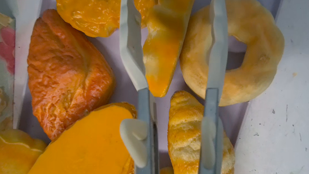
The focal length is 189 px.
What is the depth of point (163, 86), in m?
0.188
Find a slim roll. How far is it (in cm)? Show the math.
Pixel: (170, 24)
Edge pixels: (147, 15), (187, 26)
Size in the image = √((187 − 147)² + (26 − 15)²) = 41 px
Real size ≈ 3.8 cm
Distance = focal length × real size ÷ size in the image = 189 × 3.8 ÷ 41 = 17.5 cm
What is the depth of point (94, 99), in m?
0.217
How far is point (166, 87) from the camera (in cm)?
18.9
